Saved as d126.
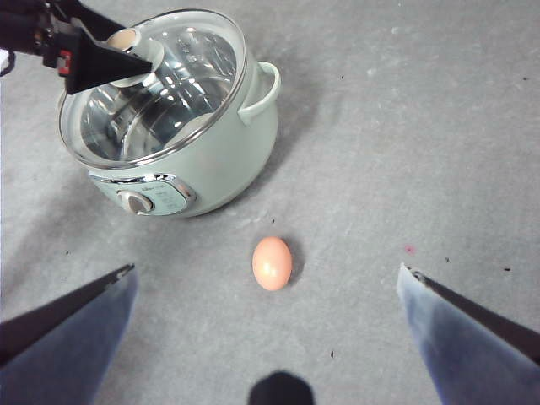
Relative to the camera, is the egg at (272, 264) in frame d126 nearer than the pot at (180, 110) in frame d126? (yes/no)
yes
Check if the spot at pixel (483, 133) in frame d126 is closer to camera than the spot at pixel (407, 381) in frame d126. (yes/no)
no
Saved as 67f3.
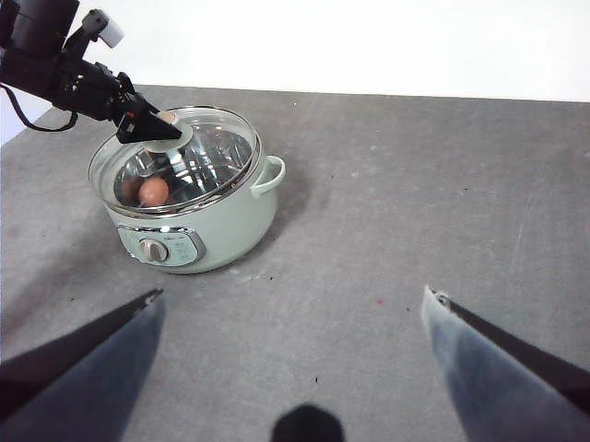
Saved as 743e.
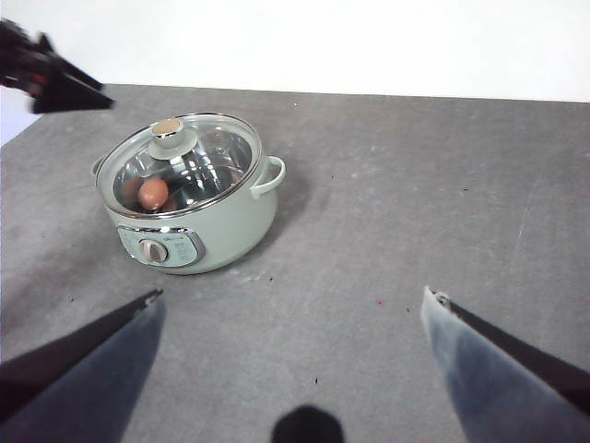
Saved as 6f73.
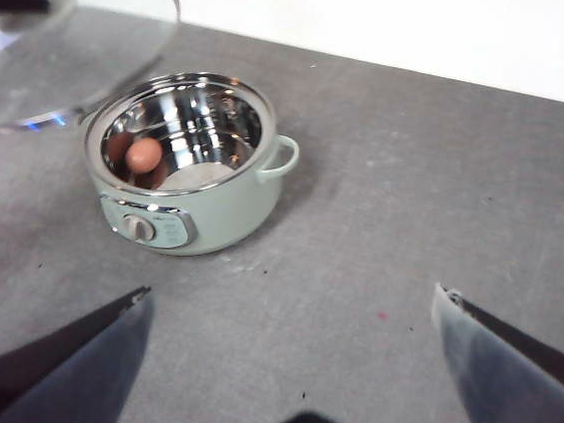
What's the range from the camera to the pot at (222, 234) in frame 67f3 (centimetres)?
55.7
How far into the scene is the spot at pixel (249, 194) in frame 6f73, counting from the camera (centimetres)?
54.6
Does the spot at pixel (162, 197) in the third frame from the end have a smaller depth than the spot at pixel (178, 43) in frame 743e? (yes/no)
yes
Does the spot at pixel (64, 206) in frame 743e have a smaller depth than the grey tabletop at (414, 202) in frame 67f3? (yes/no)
no
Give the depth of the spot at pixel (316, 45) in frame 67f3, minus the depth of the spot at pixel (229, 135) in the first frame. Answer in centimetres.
47.0
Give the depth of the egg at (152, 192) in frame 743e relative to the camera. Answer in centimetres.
63.6
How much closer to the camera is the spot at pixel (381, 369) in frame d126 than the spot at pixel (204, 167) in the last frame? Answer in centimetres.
31.4
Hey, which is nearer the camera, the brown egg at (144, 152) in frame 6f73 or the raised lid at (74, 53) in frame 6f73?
brown egg
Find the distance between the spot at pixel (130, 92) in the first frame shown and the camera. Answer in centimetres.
49.6
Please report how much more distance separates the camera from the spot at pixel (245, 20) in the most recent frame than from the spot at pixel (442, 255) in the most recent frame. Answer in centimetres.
34.6
